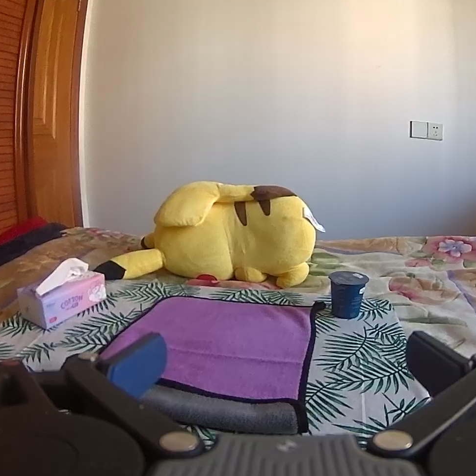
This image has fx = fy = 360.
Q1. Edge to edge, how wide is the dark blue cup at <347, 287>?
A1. Approximately 5.4cm

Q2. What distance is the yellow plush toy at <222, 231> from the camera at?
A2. Approximately 81.6cm

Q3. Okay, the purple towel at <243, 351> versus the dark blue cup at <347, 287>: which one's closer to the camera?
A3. The purple towel

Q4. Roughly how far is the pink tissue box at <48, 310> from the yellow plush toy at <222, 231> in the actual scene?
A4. Approximately 42.6cm

